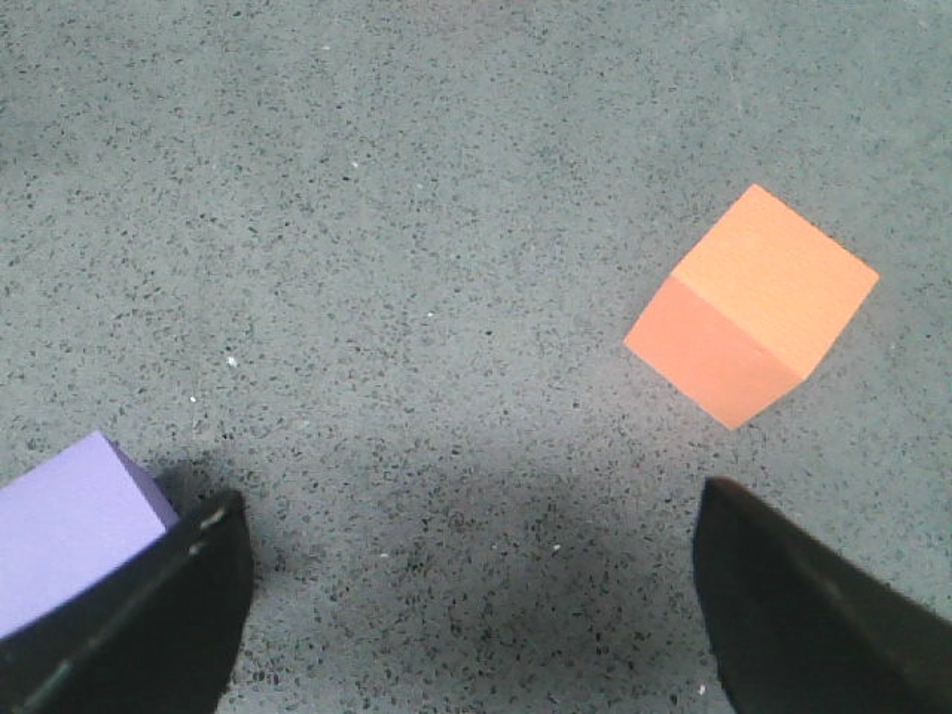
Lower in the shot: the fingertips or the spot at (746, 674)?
the spot at (746, 674)

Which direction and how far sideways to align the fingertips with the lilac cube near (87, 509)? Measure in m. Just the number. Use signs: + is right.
-0.114

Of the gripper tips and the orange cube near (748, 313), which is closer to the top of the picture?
the orange cube near (748, 313)

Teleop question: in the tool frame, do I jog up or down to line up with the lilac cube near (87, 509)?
down

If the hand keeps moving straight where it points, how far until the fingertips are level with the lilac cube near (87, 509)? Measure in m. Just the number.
0.083

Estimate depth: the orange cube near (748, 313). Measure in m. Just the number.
0.268

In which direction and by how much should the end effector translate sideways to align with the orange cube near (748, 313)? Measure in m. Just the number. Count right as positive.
0.097

